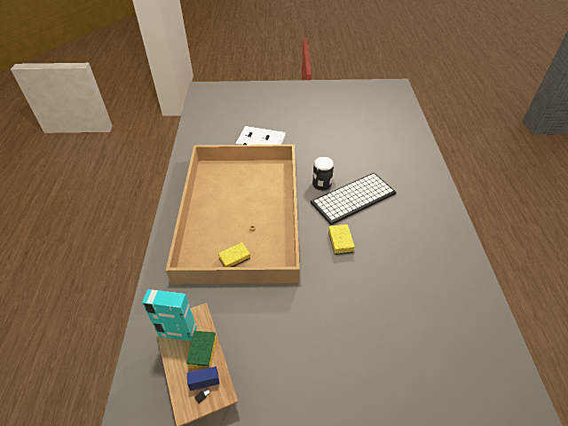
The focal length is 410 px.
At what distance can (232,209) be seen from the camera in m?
1.490

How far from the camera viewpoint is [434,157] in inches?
66.46

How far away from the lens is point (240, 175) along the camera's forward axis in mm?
1614

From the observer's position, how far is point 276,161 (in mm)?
1668

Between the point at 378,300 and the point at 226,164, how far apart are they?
0.811 meters

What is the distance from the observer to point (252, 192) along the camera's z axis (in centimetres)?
154.9

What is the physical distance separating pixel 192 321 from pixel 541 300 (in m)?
2.015

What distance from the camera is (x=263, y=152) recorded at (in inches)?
64.74

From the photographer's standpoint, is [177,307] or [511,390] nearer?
[177,307]

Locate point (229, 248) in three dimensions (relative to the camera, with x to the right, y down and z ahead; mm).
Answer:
(-178, 117, 1333)

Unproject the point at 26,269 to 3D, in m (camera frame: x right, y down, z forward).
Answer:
(-1.491, 0.326, 2.367)

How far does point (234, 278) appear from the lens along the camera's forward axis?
1254 mm

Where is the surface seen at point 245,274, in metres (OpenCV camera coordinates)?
(-0.117, 0.187, 1.241)

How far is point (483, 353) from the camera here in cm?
112.1

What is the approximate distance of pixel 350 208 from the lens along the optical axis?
147.2 cm

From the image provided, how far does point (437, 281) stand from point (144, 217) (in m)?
1.946

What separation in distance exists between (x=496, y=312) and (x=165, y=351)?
37.26 inches

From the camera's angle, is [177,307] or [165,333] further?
[165,333]

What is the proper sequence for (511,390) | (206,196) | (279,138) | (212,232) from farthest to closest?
1. (279,138)
2. (206,196)
3. (212,232)
4. (511,390)

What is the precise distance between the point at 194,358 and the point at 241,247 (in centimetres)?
41.6

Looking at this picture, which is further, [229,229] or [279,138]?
[279,138]

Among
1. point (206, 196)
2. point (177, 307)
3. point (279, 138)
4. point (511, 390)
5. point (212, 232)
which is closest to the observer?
point (177, 307)

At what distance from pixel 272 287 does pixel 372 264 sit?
33.1cm
